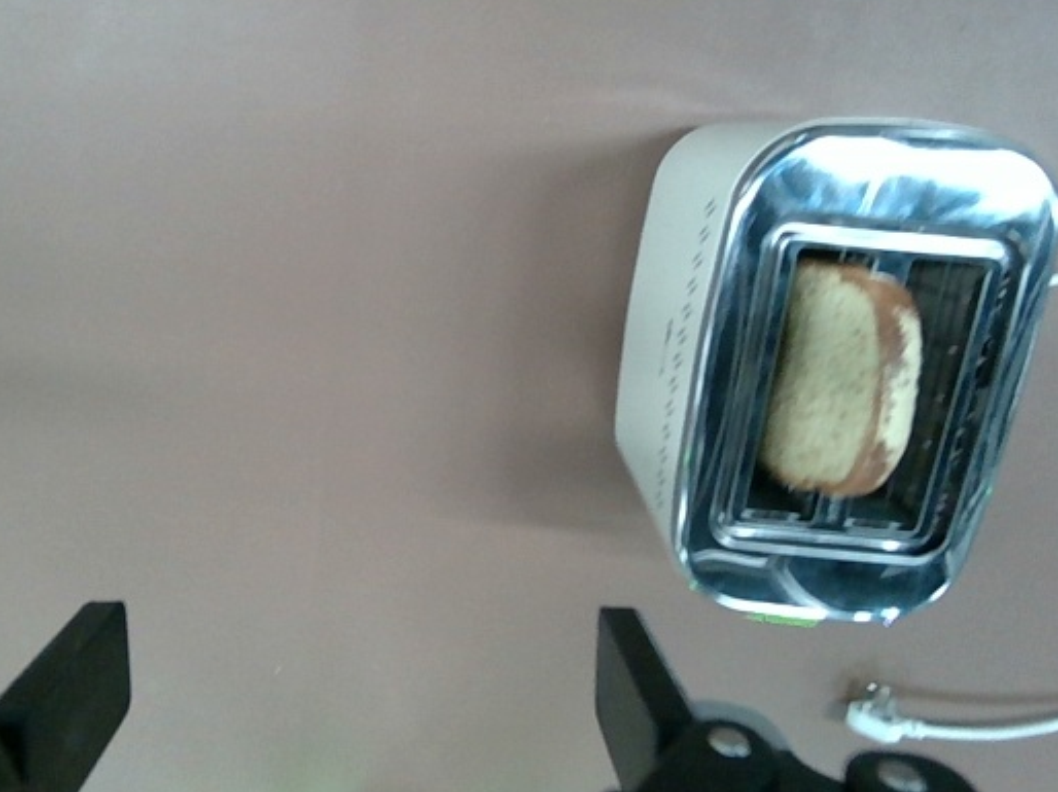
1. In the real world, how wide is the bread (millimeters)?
The true width of the bread is 66mm.
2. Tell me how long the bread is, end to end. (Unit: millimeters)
The longest measurement of the bread is around 104mm.
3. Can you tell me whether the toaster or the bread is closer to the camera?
Measured from the camera, the closer of the toaster and the bread is the bread.
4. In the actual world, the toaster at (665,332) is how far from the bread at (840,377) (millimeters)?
As the crow flies, the toaster to the bread is 102mm.
